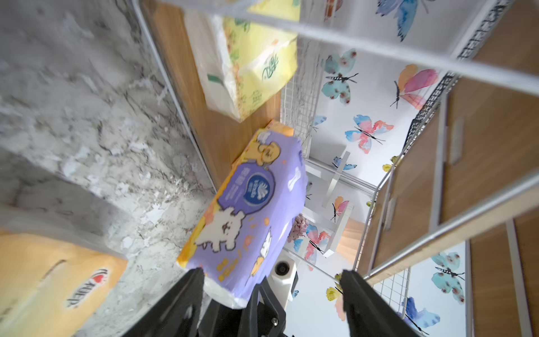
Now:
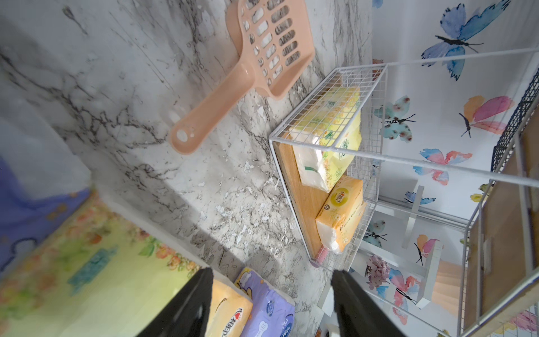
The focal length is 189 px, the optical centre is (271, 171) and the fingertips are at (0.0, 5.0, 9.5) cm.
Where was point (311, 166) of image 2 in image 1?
[215, 73]
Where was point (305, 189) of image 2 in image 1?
[215, 118]
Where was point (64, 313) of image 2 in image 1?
out of view
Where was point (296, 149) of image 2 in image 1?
[191, 36]
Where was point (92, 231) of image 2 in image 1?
out of view
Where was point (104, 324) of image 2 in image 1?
out of view
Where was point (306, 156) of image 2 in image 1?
[206, 52]
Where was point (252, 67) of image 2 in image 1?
out of view
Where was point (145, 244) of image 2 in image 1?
out of view
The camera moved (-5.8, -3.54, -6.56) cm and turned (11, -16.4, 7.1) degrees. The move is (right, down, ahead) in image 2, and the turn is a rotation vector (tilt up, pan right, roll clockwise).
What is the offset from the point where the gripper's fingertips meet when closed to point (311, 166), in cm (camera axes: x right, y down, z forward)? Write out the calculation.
In image 1: (215, 73)
Lens distortion: small
Without the rotation = (215, 73) rotated by (-11, 16.4, -7.1) degrees = (264, 122)
Disparity in x = 264 − 311 = -47 px
Pixels from centre = 264 − 271 = -7 px
Depth = (focal length × move right − pixels from centre × move ahead) ÷ disparity = (189 × (-5.8) − (-7) × (-6.56)) ÷ (-47) = (-1096.2 − 45.92) ÷ (-47) = -1142.12 ÷ (-47) = 24.3 cm
Right of the camera = (x − centre x) × depth ÷ focal length = (311 − 271) × 24.3 ÷ 189 = 5.1 cm
Down from the camera = (y − centre y) × depth ÷ focal length = (166 − 171) × 24.3 ÷ 189 = -0.6 cm
From the fingertips = (right, down, depth) − fingertips = (5.1, -0.6, 24.3) − (0.0, 5.0, 9.5) = (5.1, -5.6, 14.8) cm
Between the fingers? no
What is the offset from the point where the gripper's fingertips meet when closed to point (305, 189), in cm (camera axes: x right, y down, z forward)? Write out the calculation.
In image 1: (215, 118)
Lens distortion: small
Without the rotation = (215, 118) rotated by (-11, 16.4, -7.1) degrees = (268, 161)
Disparity in x = 268 − 305 = -37 px
Pixels from centre = 268 − 271 = -3 px
Depth = (focal length × move right − pixels from centre × move ahead) ÷ disparity = (189 × (-5.8) − (-3) × (-6.56)) ÷ (-37) = (-1096.2 − 19.68) ÷ (-37) = -1115.88 ÷ (-37) = 30.2 cm
Right of the camera ≈ 5.4 cm
Down from the camera ≈ 2.6 cm
From the fingertips = (right, down, depth) − fingertips = (5.4, 2.6, 30.2) − (0.0, 5.0, 9.5) = (5.4, -2.4, 20.7) cm
Between the fingers? no
